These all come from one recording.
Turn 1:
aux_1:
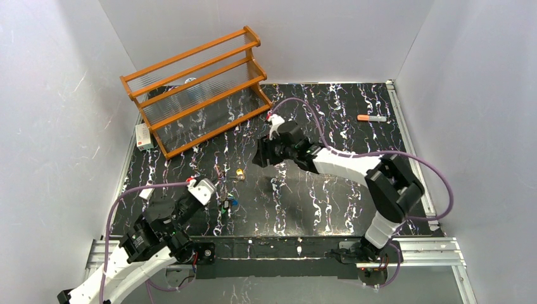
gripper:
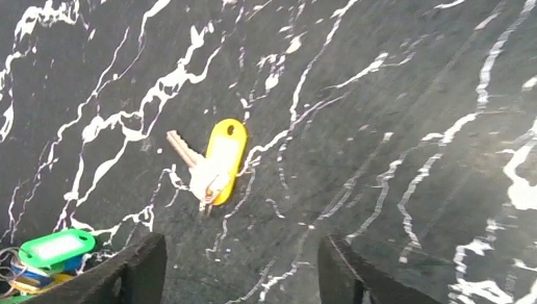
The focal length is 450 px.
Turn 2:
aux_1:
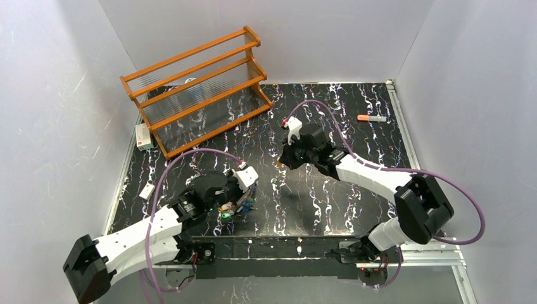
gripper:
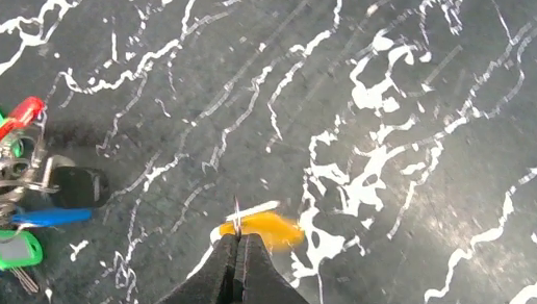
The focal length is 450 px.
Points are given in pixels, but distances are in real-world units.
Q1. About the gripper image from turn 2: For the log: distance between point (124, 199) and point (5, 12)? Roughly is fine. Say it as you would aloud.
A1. one hundred fifty-four millimetres

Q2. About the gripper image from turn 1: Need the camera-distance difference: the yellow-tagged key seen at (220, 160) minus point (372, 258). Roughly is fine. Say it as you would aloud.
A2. thirty-six millimetres

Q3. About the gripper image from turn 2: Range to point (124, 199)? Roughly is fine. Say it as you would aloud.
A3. two hundred seventy millimetres

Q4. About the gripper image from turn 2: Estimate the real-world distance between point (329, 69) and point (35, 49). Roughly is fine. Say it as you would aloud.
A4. one hundred ninety-two millimetres

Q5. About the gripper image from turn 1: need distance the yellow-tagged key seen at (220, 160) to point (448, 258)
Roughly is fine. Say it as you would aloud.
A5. one hundred twenty-seven millimetres

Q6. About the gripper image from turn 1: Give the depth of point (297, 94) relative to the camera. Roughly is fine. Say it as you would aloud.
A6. two hundred thirty-nine millimetres

